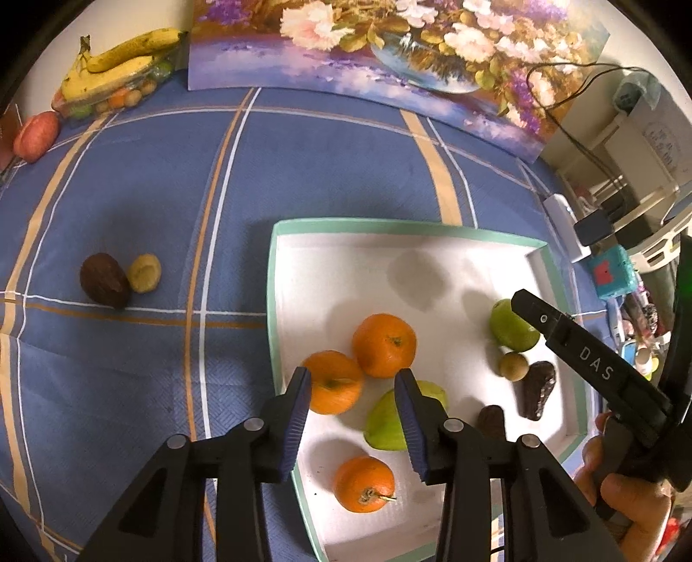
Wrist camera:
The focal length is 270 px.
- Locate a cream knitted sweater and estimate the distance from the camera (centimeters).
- not found
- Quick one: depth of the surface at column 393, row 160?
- 23.6 centimeters
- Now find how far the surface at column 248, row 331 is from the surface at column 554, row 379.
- 24.8 centimeters
